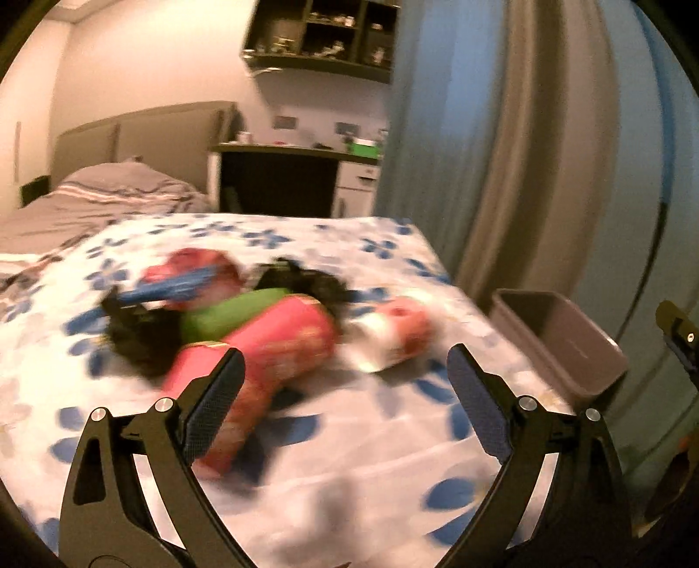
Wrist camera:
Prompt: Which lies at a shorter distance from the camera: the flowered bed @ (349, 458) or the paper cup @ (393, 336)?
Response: Going with the flowered bed.

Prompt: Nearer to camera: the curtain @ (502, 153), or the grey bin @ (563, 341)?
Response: The grey bin is closer.

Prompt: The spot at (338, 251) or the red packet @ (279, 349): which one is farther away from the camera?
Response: The farther one is the spot at (338, 251).

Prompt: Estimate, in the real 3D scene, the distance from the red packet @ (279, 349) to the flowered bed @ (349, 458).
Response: I'd say 0.101 m.

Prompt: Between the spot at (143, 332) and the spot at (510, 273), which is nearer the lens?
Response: That's the spot at (143, 332).

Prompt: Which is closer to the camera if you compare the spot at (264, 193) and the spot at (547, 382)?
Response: The spot at (547, 382), it seems.

